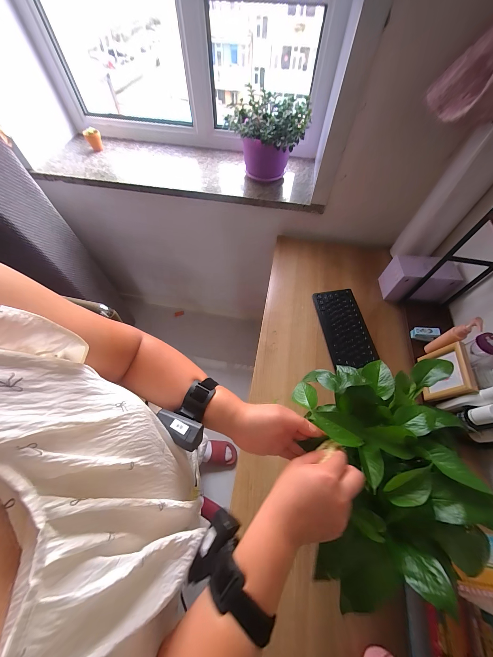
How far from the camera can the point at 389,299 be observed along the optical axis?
2.596ft

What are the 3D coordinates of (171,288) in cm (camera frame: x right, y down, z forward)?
(-45.6, -24.1, 141.7)

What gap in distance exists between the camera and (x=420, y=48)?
0.561 metres

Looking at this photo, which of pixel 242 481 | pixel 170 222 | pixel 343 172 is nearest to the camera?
pixel 242 481

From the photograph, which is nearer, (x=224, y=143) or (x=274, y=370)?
(x=274, y=370)

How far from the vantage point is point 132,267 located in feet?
4.300

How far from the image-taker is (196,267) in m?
1.243

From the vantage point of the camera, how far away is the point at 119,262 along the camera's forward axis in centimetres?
129.0

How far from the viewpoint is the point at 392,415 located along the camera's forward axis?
0.366 meters

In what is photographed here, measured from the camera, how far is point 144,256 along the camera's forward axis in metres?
1.223

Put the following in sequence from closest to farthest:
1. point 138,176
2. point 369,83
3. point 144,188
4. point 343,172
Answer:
point 369,83, point 343,172, point 144,188, point 138,176

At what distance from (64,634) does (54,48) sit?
1613mm

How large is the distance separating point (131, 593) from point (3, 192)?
3.481 feet

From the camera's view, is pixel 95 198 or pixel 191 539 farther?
pixel 95 198

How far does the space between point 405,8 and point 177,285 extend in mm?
1234

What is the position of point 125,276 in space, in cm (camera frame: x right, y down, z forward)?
(-72.0, -30.6, 138.6)

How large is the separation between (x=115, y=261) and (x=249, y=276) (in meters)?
0.741

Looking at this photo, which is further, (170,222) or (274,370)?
(170,222)

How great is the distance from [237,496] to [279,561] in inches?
12.01

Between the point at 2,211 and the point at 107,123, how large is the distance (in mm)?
599

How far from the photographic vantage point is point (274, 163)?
83.5 cm

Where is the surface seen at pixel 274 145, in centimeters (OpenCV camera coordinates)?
(9.4, -61.7, 78.6)

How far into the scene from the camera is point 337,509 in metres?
0.263
